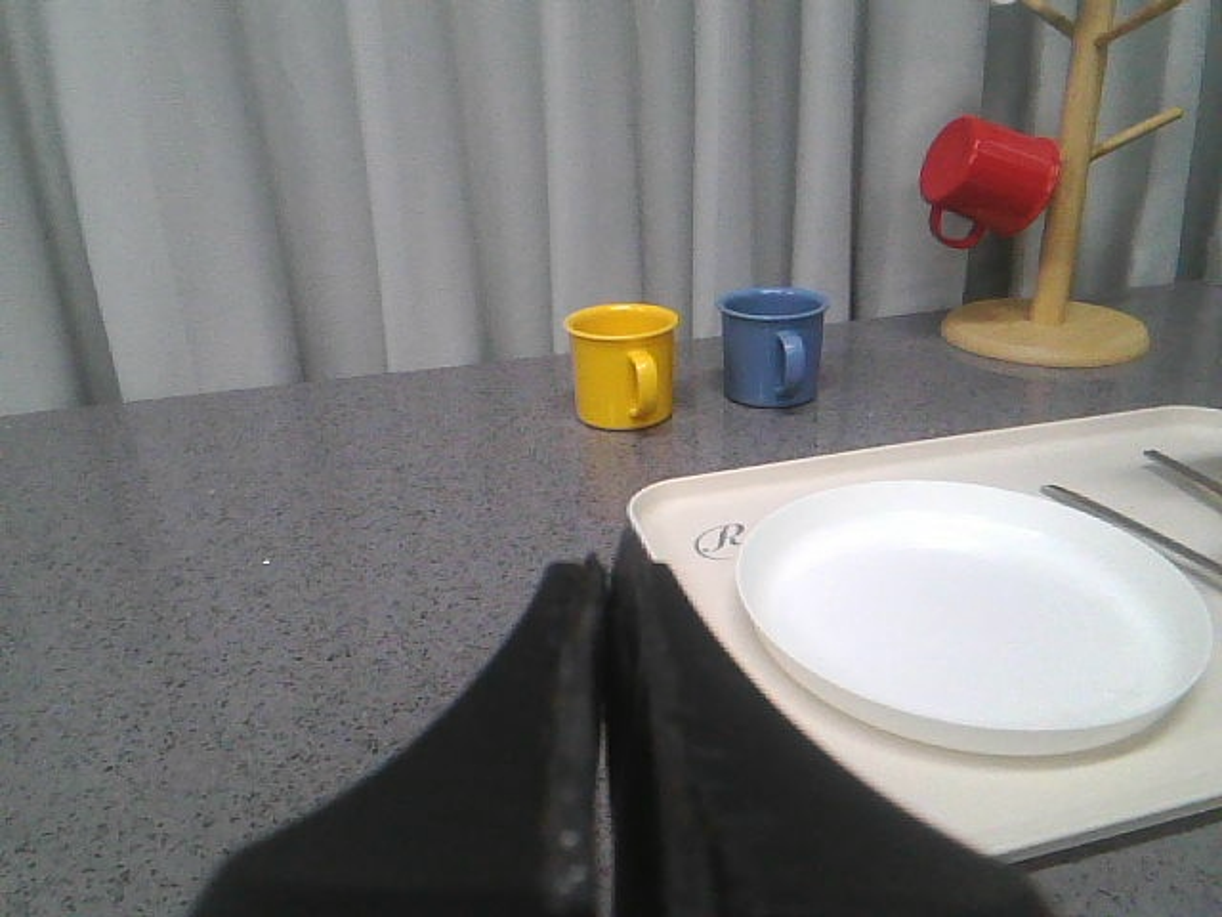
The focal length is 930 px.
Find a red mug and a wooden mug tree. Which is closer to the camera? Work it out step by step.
Red mug: at (988, 176), depth ≈ 68.1 cm
Wooden mug tree: at (1047, 329), depth ≈ 75.8 cm
Compare the depths: 68.1 < 75.8
Answer: red mug
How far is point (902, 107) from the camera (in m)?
0.807
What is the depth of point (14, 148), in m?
0.664
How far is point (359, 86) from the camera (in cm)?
69.0
